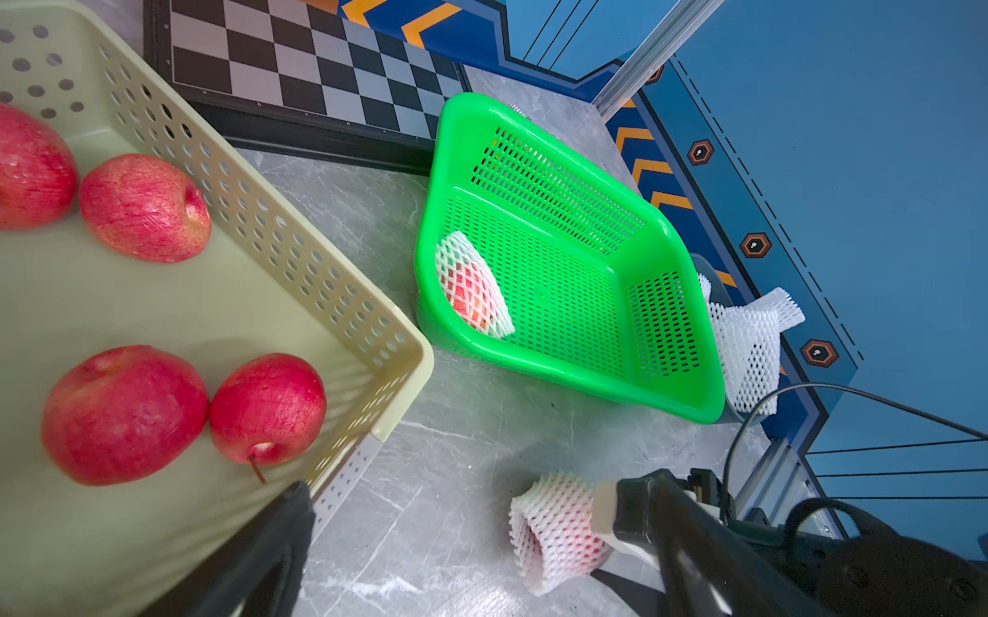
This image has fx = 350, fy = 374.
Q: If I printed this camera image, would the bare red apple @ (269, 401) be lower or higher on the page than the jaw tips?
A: Higher
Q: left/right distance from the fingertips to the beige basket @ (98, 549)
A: Left: 7.8 inches
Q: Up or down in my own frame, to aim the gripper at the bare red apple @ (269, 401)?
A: Down
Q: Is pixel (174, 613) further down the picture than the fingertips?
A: Yes
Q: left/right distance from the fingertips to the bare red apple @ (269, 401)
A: Left: 4.6 inches
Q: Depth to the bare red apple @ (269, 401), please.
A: Approx. 7.5 inches
